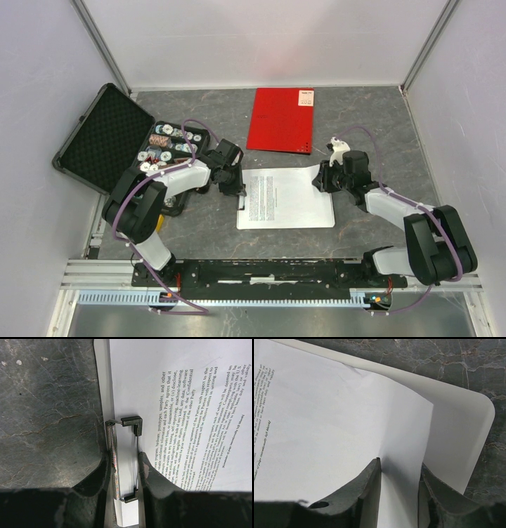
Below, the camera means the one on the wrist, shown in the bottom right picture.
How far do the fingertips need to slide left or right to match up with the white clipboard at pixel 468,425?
right by 5.3 cm
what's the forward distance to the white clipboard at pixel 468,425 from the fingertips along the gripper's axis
2.7 cm
